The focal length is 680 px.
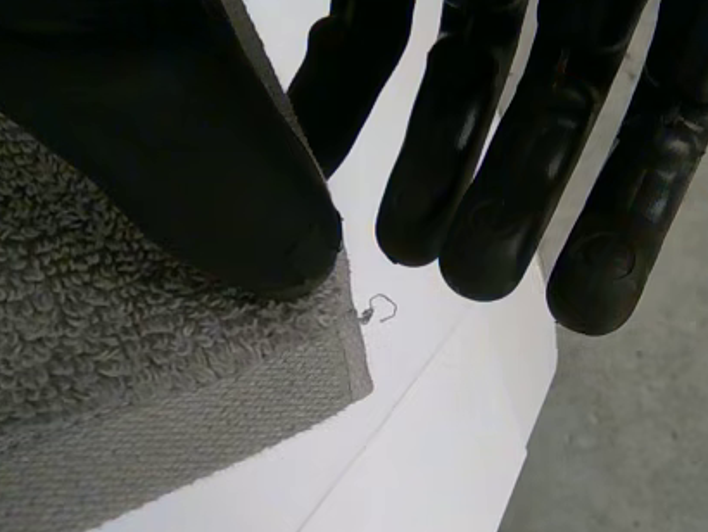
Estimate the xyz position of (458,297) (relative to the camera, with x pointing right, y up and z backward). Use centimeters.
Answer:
(6.5, -2.0, -42.3)

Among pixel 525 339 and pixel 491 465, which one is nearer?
pixel 491 465

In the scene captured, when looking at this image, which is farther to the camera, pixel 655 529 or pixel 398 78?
pixel 655 529

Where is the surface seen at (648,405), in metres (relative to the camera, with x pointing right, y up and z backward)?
(0.274, -0.129, -0.612)

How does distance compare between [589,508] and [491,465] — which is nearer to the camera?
[491,465]

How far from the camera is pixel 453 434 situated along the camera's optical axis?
14.77 inches

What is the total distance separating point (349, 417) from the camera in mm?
291

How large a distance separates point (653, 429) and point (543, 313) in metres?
0.16

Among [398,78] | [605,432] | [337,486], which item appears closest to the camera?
[337,486]

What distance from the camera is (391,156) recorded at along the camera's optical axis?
1.251 ft

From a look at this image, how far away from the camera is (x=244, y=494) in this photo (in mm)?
227

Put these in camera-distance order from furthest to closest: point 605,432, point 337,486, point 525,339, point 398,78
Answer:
point 605,432
point 525,339
point 398,78
point 337,486

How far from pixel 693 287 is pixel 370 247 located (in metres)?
0.36

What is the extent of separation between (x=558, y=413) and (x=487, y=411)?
0.26 m

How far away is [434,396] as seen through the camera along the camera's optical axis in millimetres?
364

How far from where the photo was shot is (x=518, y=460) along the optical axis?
45.5 cm

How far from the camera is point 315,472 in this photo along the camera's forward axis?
10.29 inches

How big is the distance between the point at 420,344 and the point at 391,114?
131mm

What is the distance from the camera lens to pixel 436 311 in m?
0.39

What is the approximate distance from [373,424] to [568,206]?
35.4 cm

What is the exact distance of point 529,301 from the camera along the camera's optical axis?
0.56 metres

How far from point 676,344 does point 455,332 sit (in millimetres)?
285

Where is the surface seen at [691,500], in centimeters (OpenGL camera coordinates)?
(32.6, -22.5, -62.4)
